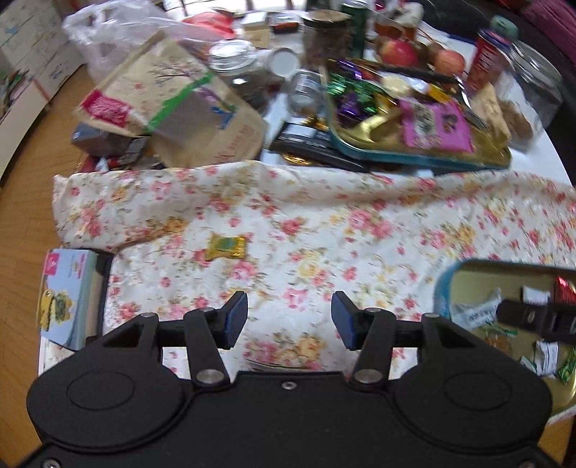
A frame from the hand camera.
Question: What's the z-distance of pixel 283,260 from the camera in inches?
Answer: approx. 11.8 inches

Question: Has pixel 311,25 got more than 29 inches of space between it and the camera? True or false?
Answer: false

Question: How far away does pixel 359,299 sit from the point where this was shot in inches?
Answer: approx. 10.8 inches

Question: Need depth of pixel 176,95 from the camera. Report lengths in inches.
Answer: approx. 10.9 inches

